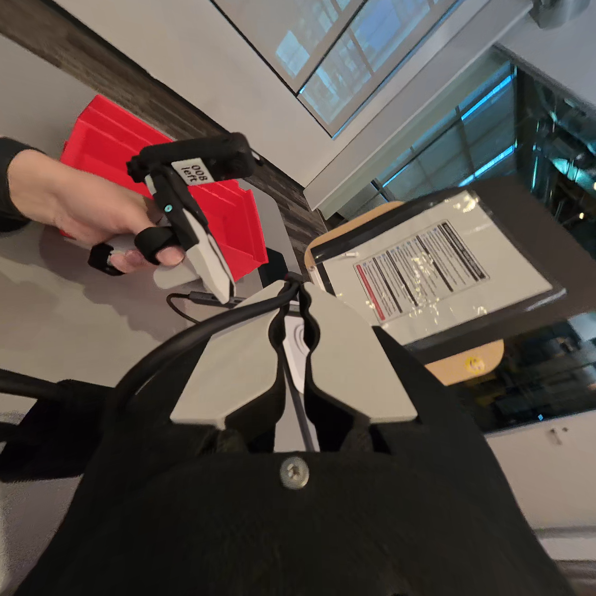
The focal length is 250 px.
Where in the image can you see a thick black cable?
[200,325]

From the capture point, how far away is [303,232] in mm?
2908

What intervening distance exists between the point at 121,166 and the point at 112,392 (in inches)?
20.86

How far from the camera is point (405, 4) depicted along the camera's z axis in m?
2.320

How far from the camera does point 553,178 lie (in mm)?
4010

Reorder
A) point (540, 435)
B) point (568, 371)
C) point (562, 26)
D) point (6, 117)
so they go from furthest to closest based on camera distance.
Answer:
point (568, 371)
point (540, 435)
point (562, 26)
point (6, 117)

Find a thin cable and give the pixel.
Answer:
(300, 416)

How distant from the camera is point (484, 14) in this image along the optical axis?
2425 millimetres

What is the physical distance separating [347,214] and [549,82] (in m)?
2.623

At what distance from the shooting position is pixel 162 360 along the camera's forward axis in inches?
2.58

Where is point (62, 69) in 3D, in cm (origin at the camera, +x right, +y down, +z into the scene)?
(-142.6, -138.8, 151.6)

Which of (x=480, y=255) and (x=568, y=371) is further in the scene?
(x=568, y=371)

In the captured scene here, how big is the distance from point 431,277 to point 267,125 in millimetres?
3092

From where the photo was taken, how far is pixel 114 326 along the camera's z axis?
32.2 cm

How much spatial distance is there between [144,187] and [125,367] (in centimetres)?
32.9

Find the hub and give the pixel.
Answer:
(206, 296)

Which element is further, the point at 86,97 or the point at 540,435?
the point at 540,435

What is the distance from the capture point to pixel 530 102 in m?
3.292

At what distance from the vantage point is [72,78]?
0.486m

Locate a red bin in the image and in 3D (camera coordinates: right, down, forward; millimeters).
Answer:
(222, 213), at (-176, -198, 583)

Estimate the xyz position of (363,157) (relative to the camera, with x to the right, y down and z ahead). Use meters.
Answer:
(0.815, -1.755, 3.118)

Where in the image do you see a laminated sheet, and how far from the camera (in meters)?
(435, 274), 0.419 meters
